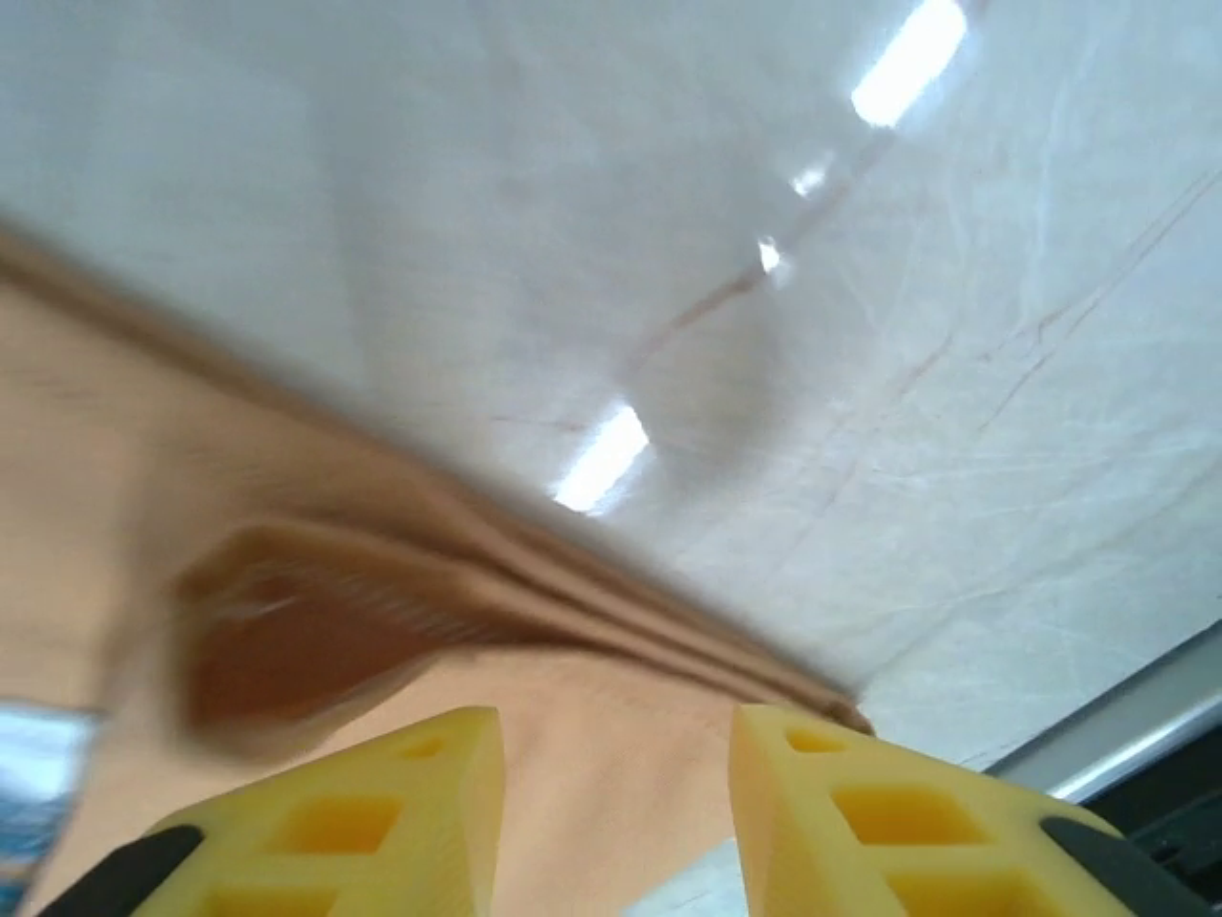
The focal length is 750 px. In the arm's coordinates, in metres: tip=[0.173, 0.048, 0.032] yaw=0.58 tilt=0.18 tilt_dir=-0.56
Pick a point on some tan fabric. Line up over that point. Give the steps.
Tan fabric: pixel (146, 447)
Going straight down, the gripper lands at: (598, 583)
Error right in the picture: about -0.058 m
Error up in the picture: about 0.030 m
Picture right, in the arm's axes = (cos(yaw), sin(yaw)) = (cos(0.58), sin(0.58)) = (0.836, 0.548)
Picture up, in the arm's axes = (-sin(yaw), cos(yaw)) = (-0.548, 0.836)
Move = error right * picture right + error up * picture up = -0.058 * (0.836, 0.548) + 0.030 * (-0.548, 0.836) = (-0.065, -0.007) m
Target = tip + move = (0.173, 0.048) + (-0.065, -0.007) = (0.108, 0.041) m
Distance to move = sqrt((-0.065)^2 + (-0.007)^2) = 0.065 m
Lined up already (within 0.02 m)? 0.065 >= 0.02, so no
